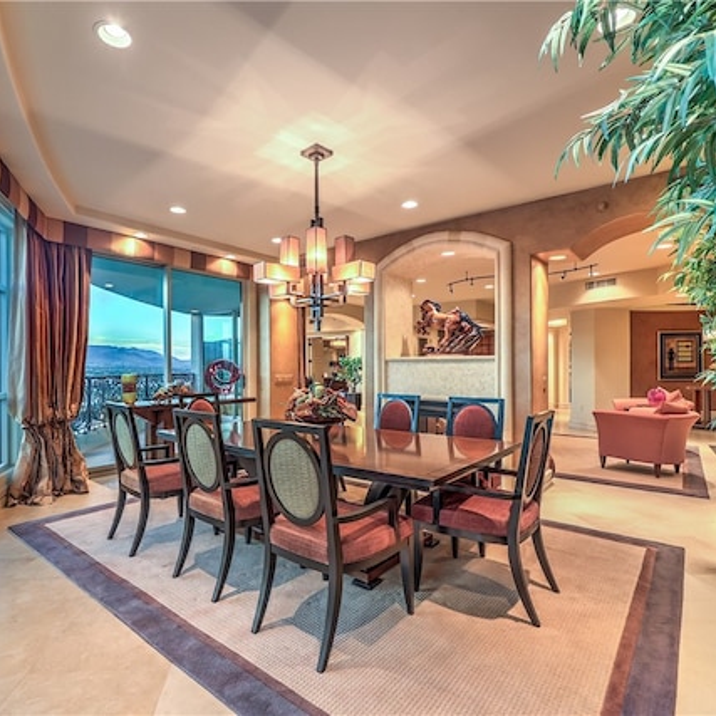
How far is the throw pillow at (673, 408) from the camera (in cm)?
514.8
